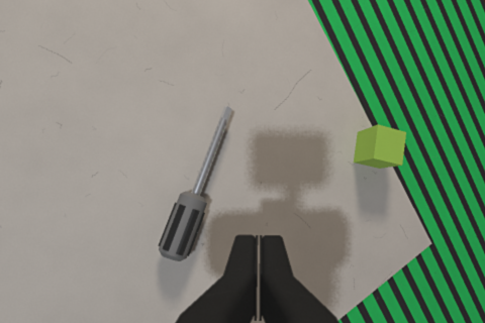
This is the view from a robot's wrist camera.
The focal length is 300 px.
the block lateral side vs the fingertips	Right
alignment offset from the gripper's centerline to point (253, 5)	Left: 0.6 cm; up: 12.2 cm
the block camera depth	24.4 cm
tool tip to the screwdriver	9.9 cm
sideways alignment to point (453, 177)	Right: 19.2 cm
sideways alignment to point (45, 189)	Left: 14.2 cm
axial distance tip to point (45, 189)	8.4 cm
